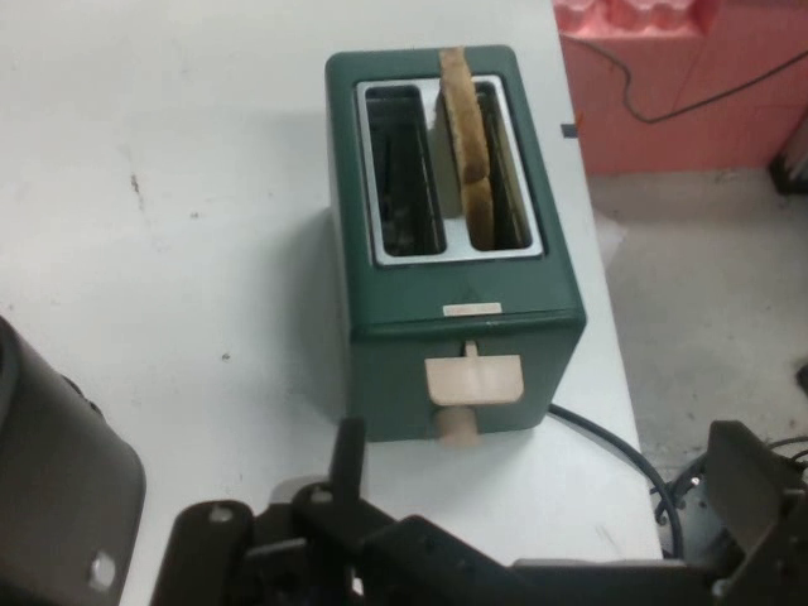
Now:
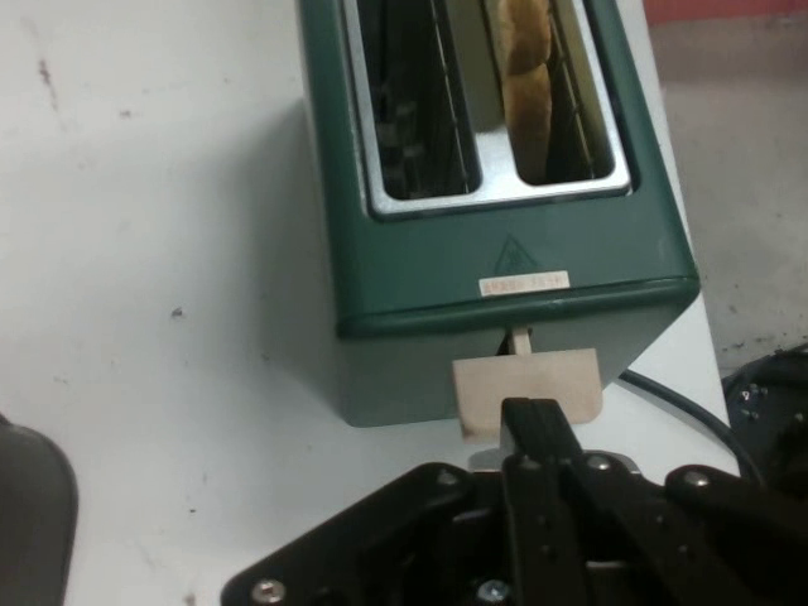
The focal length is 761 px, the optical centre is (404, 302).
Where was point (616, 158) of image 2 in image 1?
[534, 236]
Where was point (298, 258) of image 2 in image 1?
[318, 320]
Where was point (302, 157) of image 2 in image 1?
[323, 249]
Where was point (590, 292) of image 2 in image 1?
[515, 317]
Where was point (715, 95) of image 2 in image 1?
[672, 234]
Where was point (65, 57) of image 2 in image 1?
[151, 174]
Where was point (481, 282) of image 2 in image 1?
[444, 307]
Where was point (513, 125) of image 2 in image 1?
[468, 215]
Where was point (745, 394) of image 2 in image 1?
[695, 481]
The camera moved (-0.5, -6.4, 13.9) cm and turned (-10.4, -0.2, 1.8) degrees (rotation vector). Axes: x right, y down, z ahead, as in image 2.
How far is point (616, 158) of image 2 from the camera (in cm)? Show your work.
Match in image 1: (534, 236)
Lens distortion: small
Corrected for the turn = (534, 236) rotated by (10.4, 0.2, -1.8) degrees = (537, 89)
Shift in x = 537 - 616 = -79 px
Pixels from centre = 537 - 404 = 133 px
Depth = (focal length * move right - pixels from centre * move ahead) / shift = (761 * (-0.5) - 133 * 13.9) / (-79) = (-380.5 - 1848.7) / (-79) = -2229.2 / (-79) = 28.2 cm
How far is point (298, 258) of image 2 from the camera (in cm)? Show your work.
Match in image 1: (318, 320)
Lens distortion: small
Corrected for the turn = (318, 320) rotated by (10.4, 0.2, -1.8) degrees = (318, 184)
Shift in y = 184 - 258 = -74 px
Pixels from centre = 184 - 302 = -118 px
Depth = (focal length * move down - pixels from centre * move ahead) / shift = (761 * (-6.4) - (-118) * 13.9) / (-74) = (-4870.4 - (-1640.2)) / (-74) = -3230.2 / (-74) = 43.7 cm
